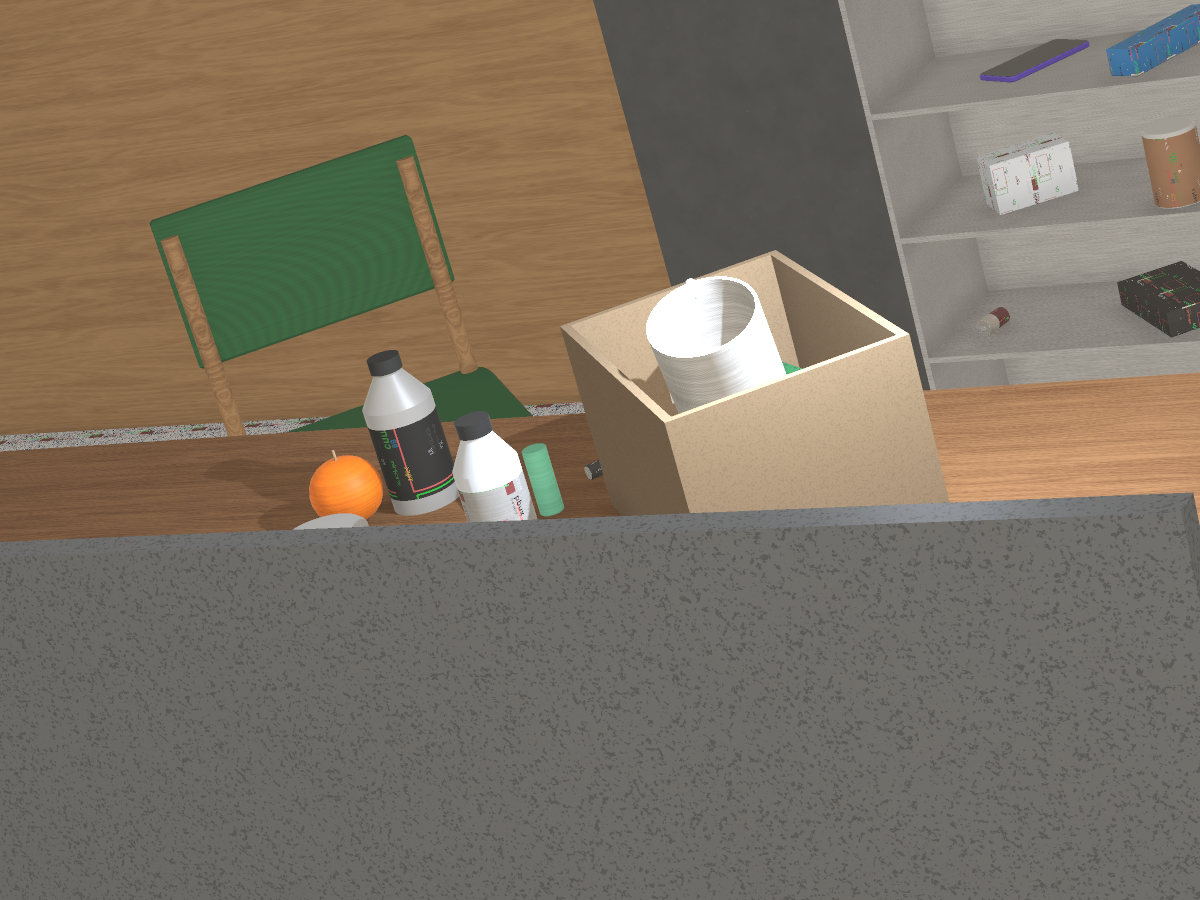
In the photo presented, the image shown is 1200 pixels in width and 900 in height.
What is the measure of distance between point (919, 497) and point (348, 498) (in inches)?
23.05

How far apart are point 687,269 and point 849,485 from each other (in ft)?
8.934

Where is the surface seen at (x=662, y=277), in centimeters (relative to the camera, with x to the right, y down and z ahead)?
(12.1, -33.3, 493.5)

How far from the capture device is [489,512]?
212.0 centimetres

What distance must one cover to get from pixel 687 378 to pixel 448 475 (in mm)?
429

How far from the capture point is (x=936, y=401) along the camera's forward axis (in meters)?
2.246

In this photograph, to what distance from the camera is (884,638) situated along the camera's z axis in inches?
48.57

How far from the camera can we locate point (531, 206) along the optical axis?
5006mm

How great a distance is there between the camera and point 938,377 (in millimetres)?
3805

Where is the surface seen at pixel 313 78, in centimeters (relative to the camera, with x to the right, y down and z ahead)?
(-57.3, -74.4, 511.7)

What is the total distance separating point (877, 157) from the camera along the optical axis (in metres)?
3.668

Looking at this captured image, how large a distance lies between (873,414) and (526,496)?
0.340 m

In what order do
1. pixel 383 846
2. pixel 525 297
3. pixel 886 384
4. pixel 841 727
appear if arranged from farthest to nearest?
1. pixel 525 297
2. pixel 886 384
3. pixel 383 846
4. pixel 841 727

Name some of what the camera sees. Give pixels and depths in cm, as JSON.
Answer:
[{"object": "cylinder", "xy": [543, 479], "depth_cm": 222.8}]

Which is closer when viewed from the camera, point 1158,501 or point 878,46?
point 1158,501

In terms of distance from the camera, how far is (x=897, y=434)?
1.947 metres

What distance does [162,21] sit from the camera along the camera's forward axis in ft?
17.169

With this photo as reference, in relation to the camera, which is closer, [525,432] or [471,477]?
[471,477]
